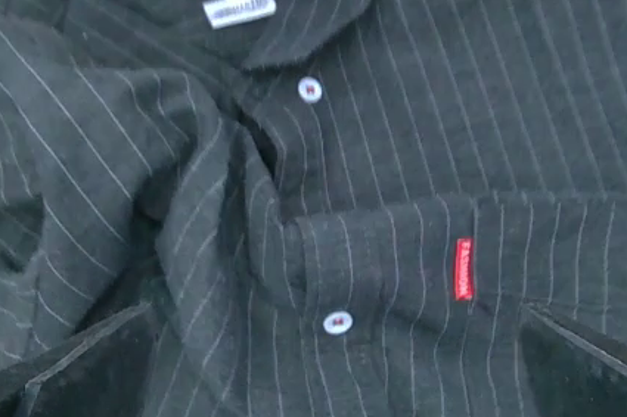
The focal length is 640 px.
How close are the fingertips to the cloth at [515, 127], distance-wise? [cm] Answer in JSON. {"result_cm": 16.5}
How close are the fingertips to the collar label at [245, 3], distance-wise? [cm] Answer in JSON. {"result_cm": 20.7}
